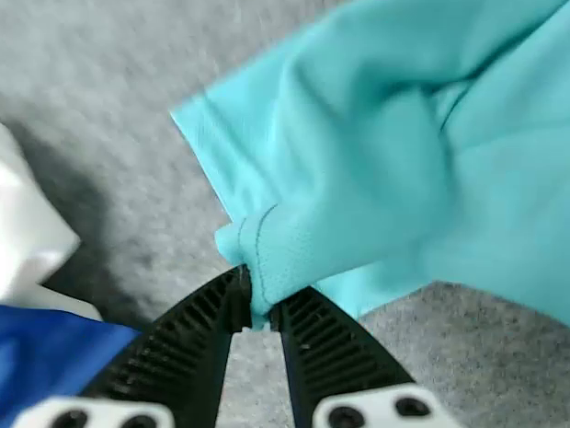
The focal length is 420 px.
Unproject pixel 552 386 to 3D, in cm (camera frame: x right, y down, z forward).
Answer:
(13.4, 8.7, 21.5)

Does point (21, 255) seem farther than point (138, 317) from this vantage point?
No

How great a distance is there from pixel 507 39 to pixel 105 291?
8.61 inches

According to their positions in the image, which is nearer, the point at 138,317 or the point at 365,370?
the point at 365,370

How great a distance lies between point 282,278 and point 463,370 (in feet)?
0.469

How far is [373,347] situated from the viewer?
95 mm

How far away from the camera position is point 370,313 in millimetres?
216

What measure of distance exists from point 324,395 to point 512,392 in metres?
0.181

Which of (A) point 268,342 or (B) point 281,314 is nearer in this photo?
(B) point 281,314

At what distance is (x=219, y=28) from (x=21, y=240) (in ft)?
0.428

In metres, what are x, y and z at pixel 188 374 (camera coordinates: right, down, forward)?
(-0.020, 0.033, 0.087)

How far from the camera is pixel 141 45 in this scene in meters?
0.204

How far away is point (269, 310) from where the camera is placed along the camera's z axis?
0.124m

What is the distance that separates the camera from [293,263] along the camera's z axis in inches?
5.03

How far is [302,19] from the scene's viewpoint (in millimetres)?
195

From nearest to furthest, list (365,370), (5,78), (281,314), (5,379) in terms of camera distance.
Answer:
(365,370) → (281,314) → (5,379) → (5,78)

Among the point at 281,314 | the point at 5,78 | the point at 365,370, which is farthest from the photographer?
the point at 5,78

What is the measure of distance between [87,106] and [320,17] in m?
0.124

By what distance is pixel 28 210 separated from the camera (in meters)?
0.181

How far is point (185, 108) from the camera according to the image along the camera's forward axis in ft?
0.653

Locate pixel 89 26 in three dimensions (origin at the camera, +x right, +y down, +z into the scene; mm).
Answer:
(-97, -93, 205)

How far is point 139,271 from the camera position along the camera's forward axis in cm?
22.3
